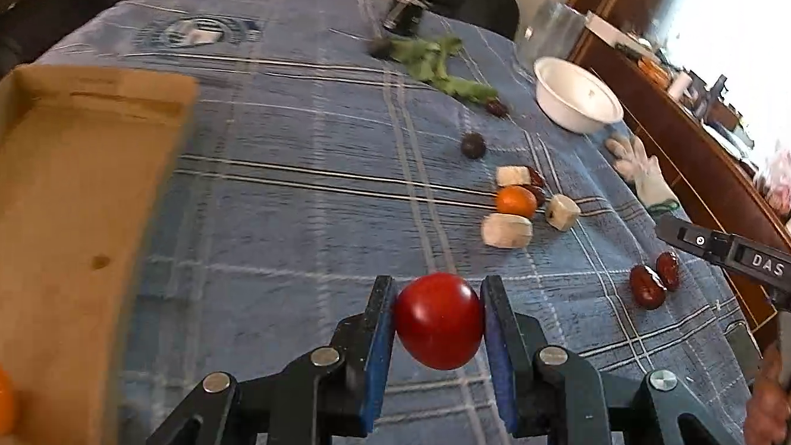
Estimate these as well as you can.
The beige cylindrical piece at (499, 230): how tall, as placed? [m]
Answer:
0.023 m.
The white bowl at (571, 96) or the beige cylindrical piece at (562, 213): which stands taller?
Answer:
The white bowl.
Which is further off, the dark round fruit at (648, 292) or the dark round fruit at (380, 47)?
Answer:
The dark round fruit at (380, 47).
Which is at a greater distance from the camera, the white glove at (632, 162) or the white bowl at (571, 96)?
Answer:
The white bowl.
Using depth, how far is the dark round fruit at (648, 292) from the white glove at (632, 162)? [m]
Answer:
0.231 m.
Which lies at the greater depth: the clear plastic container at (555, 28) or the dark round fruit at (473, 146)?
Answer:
The clear plastic container.
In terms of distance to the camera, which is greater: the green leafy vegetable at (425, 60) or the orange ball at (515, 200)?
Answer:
The green leafy vegetable.
